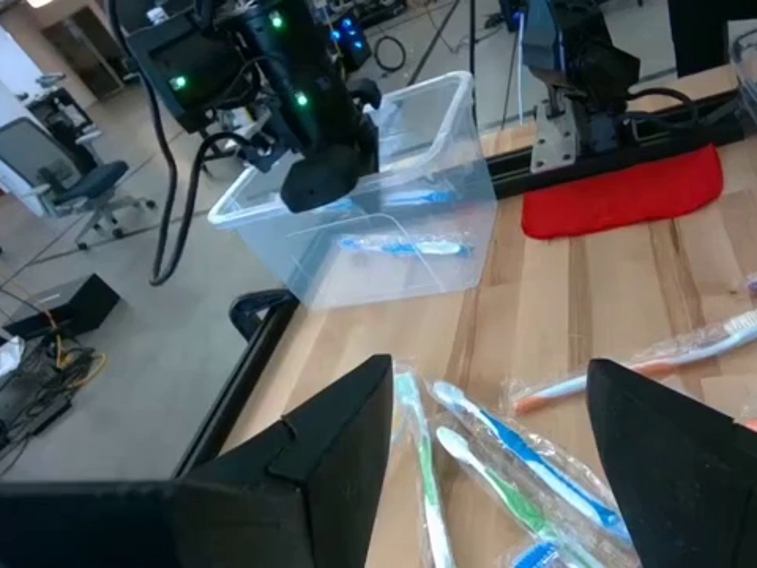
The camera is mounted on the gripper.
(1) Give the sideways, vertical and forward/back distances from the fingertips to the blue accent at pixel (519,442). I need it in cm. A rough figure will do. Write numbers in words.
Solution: right by four centimetres, down by sixteen centimetres, forward by nineteen centimetres
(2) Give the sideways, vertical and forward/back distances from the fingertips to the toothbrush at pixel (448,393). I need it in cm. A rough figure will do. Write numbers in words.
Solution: left by one centimetre, down by fifteen centimetres, forward by twenty-four centimetres
